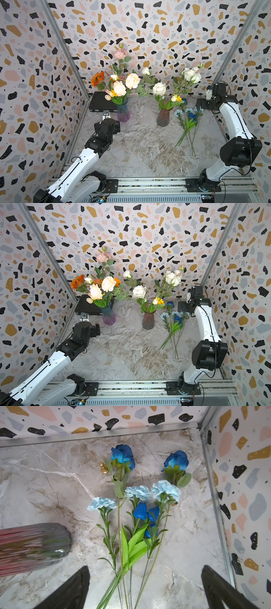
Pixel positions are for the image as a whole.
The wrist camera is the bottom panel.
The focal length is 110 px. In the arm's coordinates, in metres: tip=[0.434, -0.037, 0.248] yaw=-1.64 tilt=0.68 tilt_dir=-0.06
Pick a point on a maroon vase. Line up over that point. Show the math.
Maroon vase: pixel (26, 546)
Going straight down, the gripper lands at: (147, 546)
Error right in the picture: about -0.226 m
Error up in the picture: about 0.004 m
Picture right, in the arm's axes = (cos(yaw), sin(yaw)) = (cos(-1.64), sin(-1.64)) = (-0.069, -0.998)
Picture up, in the arm's axes = (-sin(yaw), cos(yaw)) = (0.998, -0.069)
Move = error right * picture right + error up * picture up = -0.226 * (-0.069, -0.998) + 0.004 * (0.998, -0.069) = (0.020, 0.225) m
Target = tip + move = (0.434, -0.037) + (0.020, 0.225) = (0.454, 0.188) m
Distance to move = sqrt(0.020^2 + 0.225^2) = 0.226 m
Lined up to begin with (within 0.02 m)? 0.226 >= 0.02, so no
